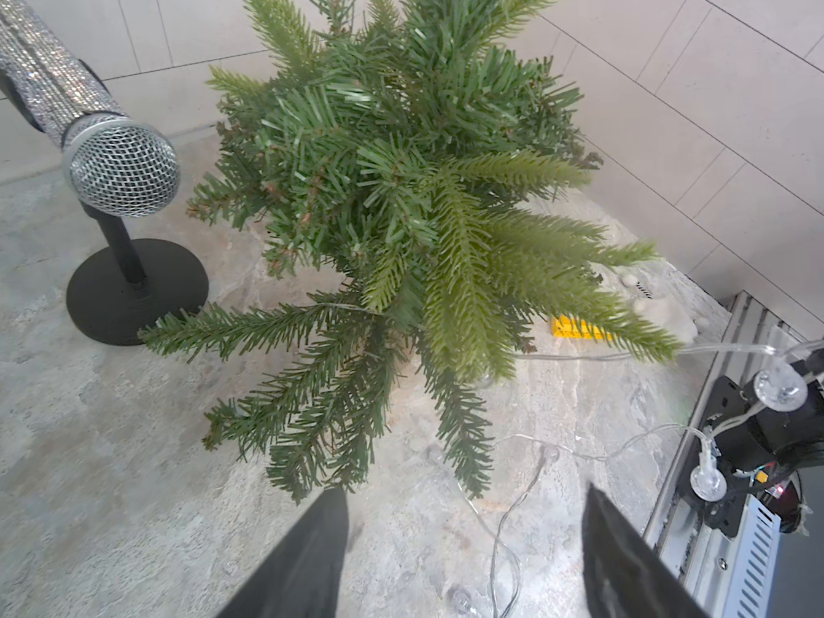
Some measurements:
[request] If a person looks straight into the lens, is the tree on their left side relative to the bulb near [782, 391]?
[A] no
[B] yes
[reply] A
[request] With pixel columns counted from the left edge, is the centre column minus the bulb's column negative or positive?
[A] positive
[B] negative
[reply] B
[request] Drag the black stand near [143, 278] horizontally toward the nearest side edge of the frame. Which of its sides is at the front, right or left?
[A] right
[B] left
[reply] B
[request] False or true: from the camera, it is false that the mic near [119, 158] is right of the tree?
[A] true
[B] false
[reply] A
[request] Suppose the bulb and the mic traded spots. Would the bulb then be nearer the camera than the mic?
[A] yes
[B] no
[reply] A
